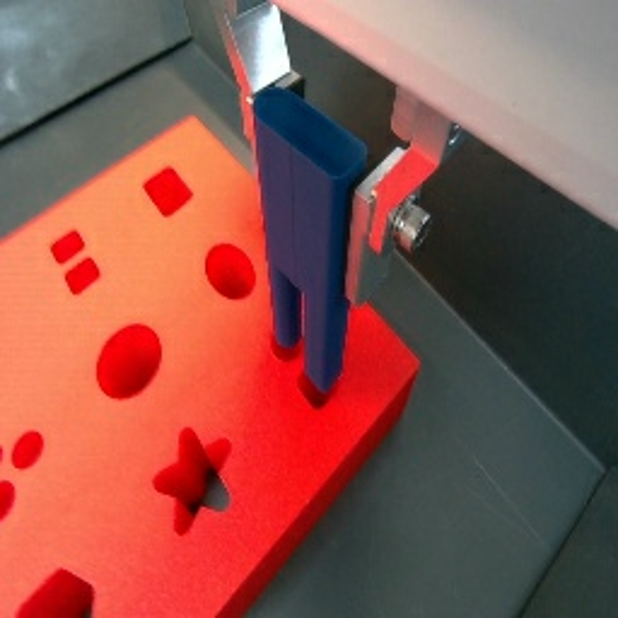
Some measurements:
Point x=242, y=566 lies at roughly 16.3 centimeters from the camera.
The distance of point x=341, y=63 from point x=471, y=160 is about 11.8 centimeters.
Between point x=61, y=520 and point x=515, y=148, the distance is 20.7 centimeters.
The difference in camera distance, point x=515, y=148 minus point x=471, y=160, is -16.4 centimeters.
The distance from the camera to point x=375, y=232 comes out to 11.3 centimeters.
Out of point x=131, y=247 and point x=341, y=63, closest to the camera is point x=131, y=247.
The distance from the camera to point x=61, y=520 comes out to 17.3 centimeters.
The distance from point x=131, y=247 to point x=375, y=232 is 18.6 centimeters.
